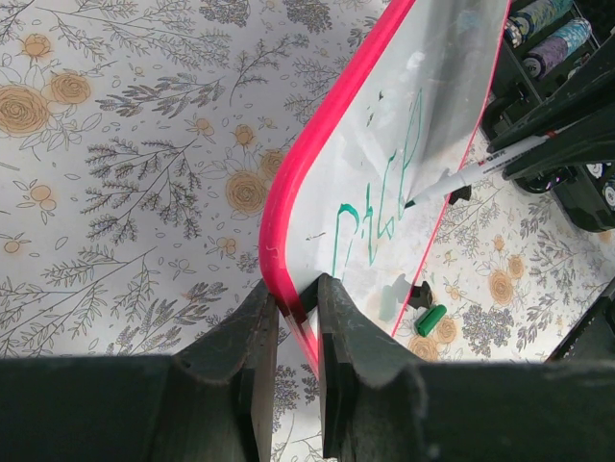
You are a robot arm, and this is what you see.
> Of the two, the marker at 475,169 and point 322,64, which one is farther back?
point 322,64
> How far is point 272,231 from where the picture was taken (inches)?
around 4.2 inches
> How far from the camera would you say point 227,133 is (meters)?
around 0.374 meters
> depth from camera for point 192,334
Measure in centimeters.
around 32.2 centimeters
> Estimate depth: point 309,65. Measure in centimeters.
around 43.4 centimeters
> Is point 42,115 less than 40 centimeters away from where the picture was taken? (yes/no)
yes
